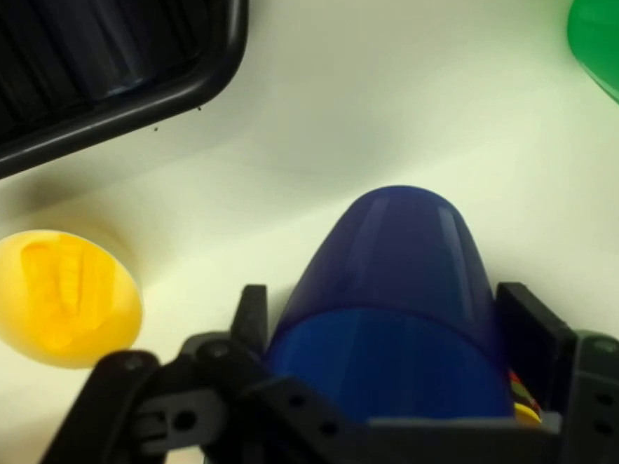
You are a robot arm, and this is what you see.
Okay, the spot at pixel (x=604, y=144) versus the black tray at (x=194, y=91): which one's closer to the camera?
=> the black tray at (x=194, y=91)
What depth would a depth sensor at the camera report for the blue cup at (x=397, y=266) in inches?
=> 5.8 inches
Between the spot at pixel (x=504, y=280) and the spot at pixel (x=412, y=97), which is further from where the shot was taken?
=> the spot at pixel (x=504, y=280)
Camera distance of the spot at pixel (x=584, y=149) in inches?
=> 10.4 inches
